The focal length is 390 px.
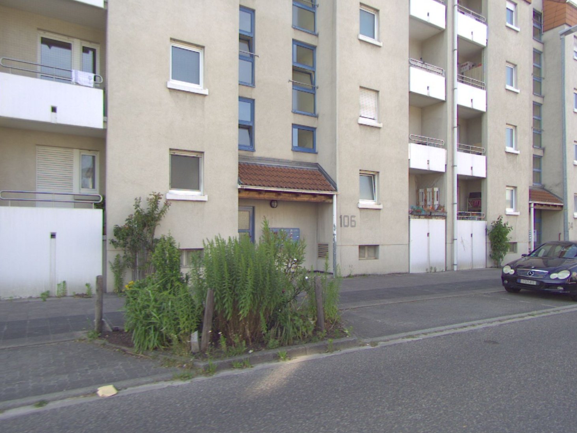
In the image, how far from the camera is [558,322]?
7115 mm

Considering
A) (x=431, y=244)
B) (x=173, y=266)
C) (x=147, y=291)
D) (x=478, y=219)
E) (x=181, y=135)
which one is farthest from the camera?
(x=478, y=219)

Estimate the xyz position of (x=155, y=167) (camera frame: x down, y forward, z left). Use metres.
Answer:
(-1.18, 9.61, 3.37)

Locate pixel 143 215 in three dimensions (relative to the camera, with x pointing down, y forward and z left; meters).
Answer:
(-0.03, 9.24, 3.56)

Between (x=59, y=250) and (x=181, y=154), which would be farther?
(x=181, y=154)

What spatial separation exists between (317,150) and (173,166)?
17.9 feet

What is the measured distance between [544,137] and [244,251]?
23.2 m

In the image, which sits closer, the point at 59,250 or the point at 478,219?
the point at 59,250

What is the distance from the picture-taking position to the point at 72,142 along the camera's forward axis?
959cm

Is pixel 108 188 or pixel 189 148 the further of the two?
pixel 189 148

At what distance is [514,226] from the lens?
19.4m

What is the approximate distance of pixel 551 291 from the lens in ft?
35.8

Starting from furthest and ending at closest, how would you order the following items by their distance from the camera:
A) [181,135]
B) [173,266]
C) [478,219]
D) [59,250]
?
[478,219]
[181,135]
[59,250]
[173,266]

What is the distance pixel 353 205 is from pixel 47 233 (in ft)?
30.2

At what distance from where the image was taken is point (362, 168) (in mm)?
13894

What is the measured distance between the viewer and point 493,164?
60.3 ft

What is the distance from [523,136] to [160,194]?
18.2 meters

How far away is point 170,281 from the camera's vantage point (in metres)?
5.73

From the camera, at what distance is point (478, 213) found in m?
17.8

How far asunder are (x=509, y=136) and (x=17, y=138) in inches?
790

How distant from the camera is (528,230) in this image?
19.9 meters

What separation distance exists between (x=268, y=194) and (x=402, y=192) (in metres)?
5.79

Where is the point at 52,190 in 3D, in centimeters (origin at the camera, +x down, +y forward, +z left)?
(-63, 938, 596)
